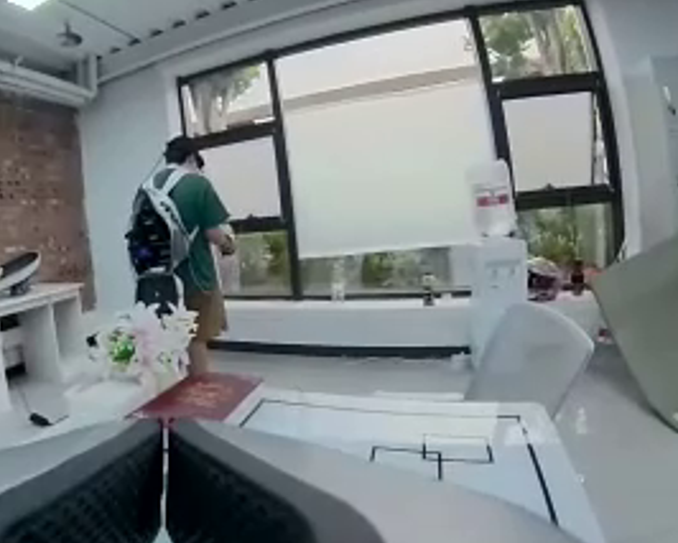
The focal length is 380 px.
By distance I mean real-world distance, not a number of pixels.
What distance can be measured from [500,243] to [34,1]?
3118 mm

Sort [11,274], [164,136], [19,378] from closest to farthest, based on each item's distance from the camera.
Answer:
1. [11,274]
2. [19,378]
3. [164,136]

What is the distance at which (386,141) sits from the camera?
3138 millimetres

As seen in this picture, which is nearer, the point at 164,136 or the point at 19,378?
the point at 19,378

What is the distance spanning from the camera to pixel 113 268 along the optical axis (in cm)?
338.0

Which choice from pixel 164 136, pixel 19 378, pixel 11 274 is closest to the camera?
pixel 11 274

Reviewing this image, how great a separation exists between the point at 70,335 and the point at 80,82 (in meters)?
2.50

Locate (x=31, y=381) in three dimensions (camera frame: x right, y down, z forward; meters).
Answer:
(-2.266, 0.942, 2.275)

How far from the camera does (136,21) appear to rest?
8.283 feet

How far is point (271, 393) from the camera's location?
75.7 cm

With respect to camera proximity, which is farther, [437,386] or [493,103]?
[493,103]

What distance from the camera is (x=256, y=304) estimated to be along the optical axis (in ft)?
10.60

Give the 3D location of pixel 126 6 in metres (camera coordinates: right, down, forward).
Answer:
(-1.471, -2.089, 2.242)

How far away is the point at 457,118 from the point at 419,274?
123.7 centimetres

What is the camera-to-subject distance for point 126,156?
317.4 cm

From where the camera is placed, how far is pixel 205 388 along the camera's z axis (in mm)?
667

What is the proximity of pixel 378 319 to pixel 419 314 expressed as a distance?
0.29 meters

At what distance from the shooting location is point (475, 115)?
3.02m

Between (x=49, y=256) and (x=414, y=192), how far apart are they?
326.5cm

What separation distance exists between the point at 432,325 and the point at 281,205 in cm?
152.7

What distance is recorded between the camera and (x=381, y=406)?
2.330 ft

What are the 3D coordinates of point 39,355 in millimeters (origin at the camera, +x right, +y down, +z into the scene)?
(-2239, 735, 2338)

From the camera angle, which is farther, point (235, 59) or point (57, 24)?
point (235, 59)
